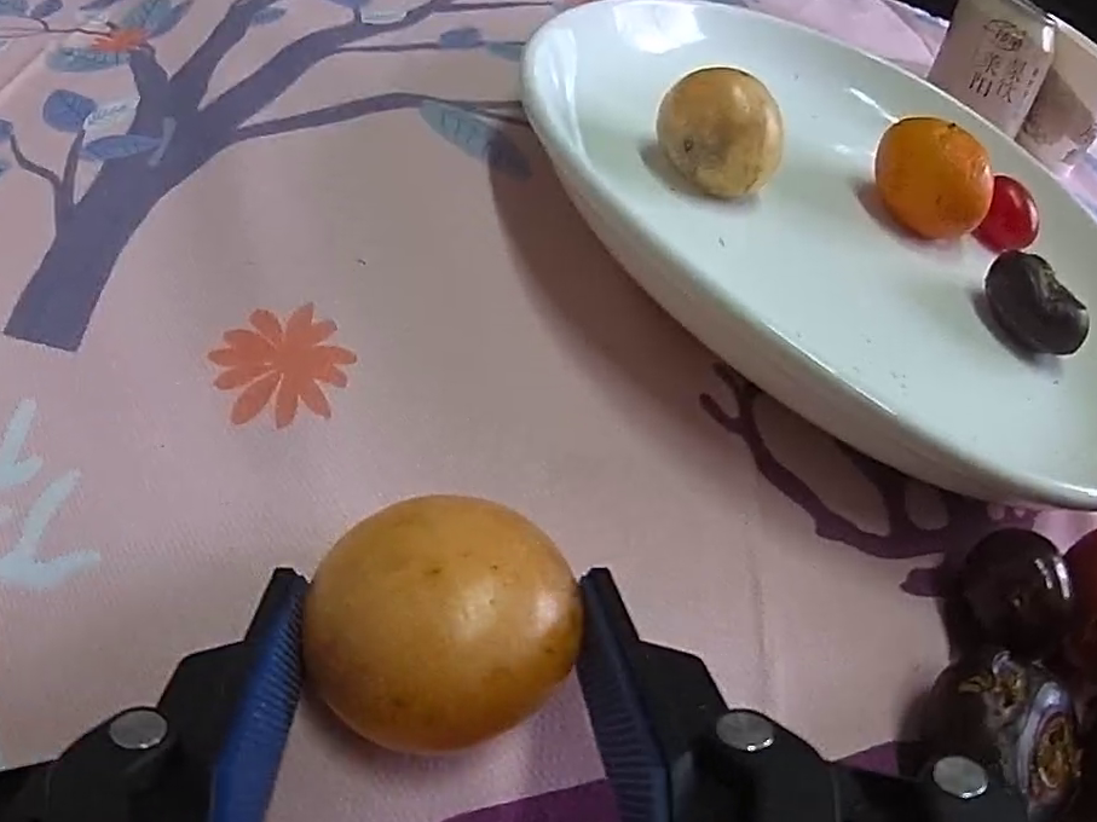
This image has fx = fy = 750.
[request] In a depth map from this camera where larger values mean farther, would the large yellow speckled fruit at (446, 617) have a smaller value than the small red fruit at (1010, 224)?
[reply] Yes
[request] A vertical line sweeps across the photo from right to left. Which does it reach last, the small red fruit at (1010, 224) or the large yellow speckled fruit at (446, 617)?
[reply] The large yellow speckled fruit
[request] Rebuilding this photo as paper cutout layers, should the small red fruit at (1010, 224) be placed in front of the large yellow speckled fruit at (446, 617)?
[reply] No
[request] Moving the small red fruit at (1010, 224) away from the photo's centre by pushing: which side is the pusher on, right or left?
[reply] Left
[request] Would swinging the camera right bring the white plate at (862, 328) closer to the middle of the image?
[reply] Yes
